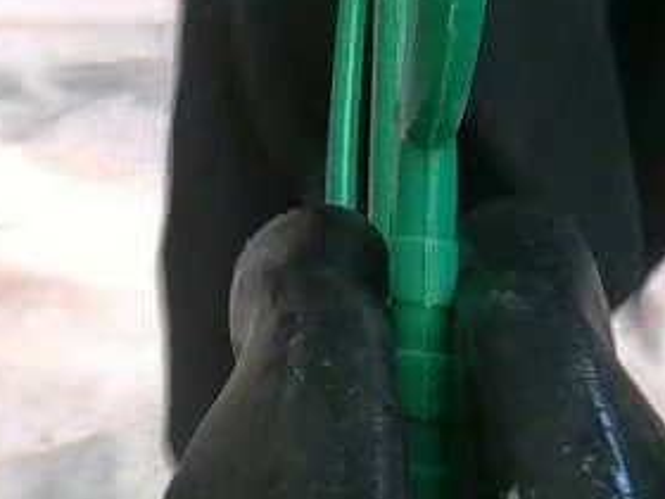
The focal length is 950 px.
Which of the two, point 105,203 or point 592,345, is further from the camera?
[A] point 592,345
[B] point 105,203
[B] point 105,203

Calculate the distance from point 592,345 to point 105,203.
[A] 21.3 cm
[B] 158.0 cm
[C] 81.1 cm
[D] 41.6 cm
[C] 81.1 cm

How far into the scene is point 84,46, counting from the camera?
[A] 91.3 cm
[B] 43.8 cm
[A] 91.3 cm

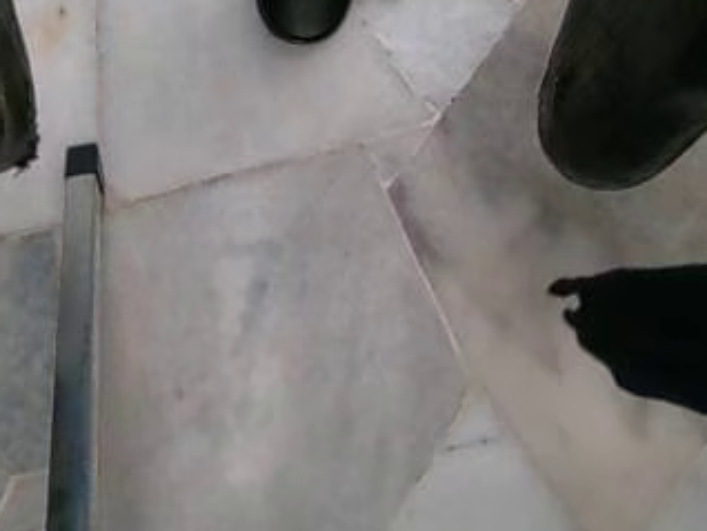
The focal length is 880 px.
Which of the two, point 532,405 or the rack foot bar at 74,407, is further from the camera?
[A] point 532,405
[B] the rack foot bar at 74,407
[A] point 532,405

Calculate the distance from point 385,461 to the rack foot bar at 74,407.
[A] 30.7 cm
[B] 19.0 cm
[A] 30.7 cm

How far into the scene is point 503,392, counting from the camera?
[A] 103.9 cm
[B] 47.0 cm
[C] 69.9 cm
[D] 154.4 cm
[C] 69.9 cm

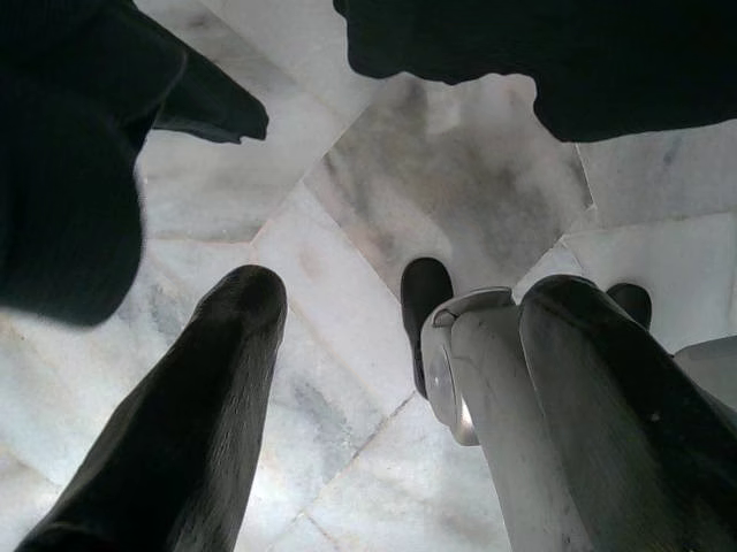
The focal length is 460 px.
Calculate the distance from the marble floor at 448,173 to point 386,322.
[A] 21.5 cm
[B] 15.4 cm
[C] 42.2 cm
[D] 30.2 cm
[A] 21.5 cm

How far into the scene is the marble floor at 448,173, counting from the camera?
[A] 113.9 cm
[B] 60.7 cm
[B] 60.7 cm

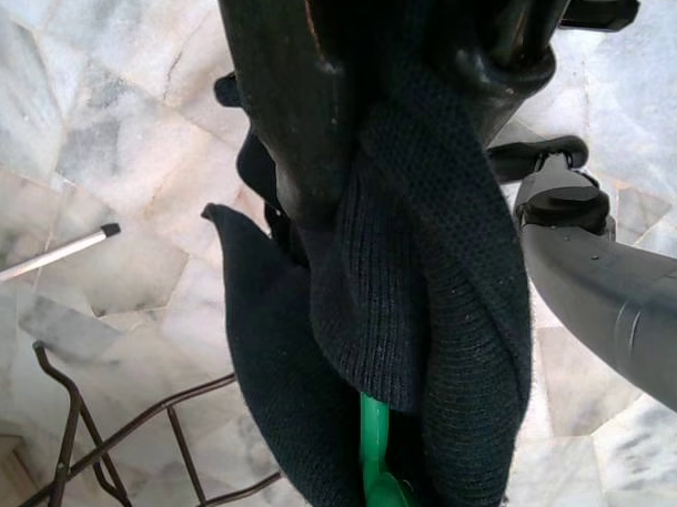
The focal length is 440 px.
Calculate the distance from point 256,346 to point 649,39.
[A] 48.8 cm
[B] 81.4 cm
[B] 81.4 cm

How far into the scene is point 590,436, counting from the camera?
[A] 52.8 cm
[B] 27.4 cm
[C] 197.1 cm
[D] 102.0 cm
[D] 102.0 cm

